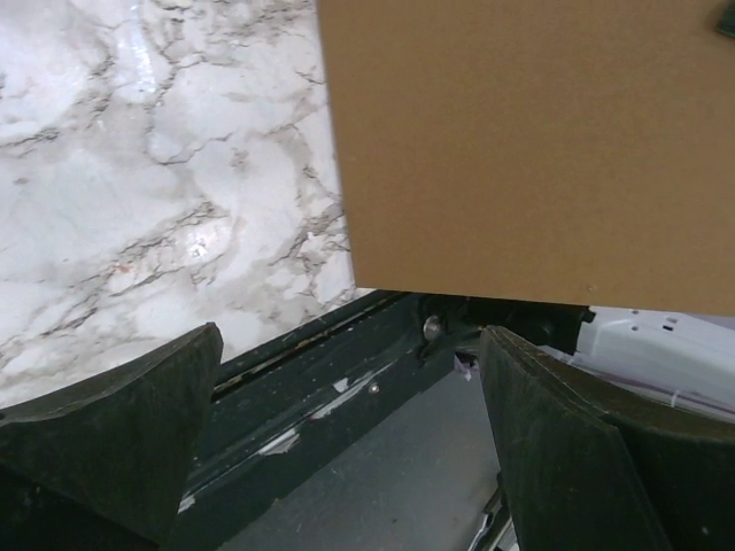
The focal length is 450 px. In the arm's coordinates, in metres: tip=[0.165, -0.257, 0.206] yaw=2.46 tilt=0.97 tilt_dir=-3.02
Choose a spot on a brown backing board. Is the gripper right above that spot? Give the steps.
Brown backing board: at (536, 149)
Spot straight below the gripper: (141, 261)
Offset right in the image ≈ 0.192 m
Offset up in the image ≈ 0.066 m
Image right, in the arm's axes = (cos(yaw), sin(yaw)) = (cos(2.46), sin(2.46)) = (-0.777, 0.630)
Image up, in the arm's axes = (-sin(yaw), cos(yaw)) = (-0.630, -0.777)
Move = offset right · image right + offset up · image up = 0.192 · (-0.777, 0.630) + 0.066 · (-0.630, -0.777) = (-0.191, 0.070) m
Goal = tip + move = (0.165, -0.257) + (-0.191, 0.070) = (-0.026, -0.187) m
Length of the move = √((-0.191)² + 0.070²) = 0.203 m
Lined up (within 0.02 m)? 0.203 ≥ 0.02, so no
